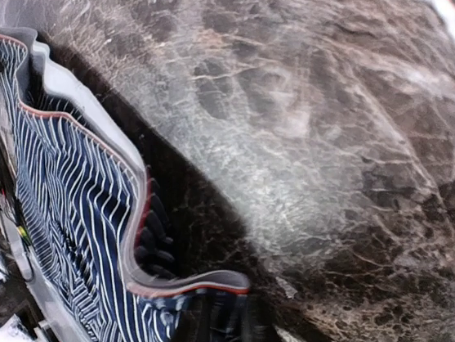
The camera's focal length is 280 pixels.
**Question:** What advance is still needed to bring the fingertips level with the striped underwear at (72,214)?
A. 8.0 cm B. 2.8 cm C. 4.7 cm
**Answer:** A.

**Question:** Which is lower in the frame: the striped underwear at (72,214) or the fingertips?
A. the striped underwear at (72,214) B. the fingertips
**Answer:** B.

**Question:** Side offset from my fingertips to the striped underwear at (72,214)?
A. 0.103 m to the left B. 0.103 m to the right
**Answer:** A.

